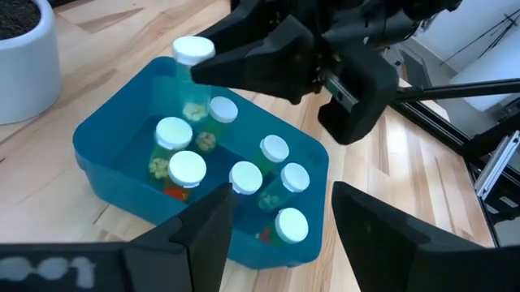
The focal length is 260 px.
1. Tapping the plant pot seen at (29, 62) on its left edge sends it which way, away from the centre or toward the centre of the image?
toward the centre
2. Would the centre of the photo get closer to the plant pot seen at (29, 62) if the plant pot seen at (29, 62) were nudged slightly leftward?
no
